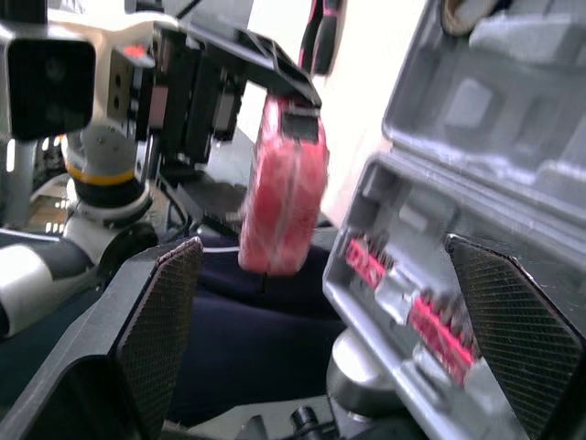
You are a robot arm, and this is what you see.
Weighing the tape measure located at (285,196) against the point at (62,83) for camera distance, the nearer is the tape measure located at (285,196).
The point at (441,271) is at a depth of 0.21 m.
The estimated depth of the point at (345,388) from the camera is 0.30 m.
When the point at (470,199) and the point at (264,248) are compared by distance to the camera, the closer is the point at (264,248).
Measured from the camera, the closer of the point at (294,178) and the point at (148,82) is the point at (294,178).
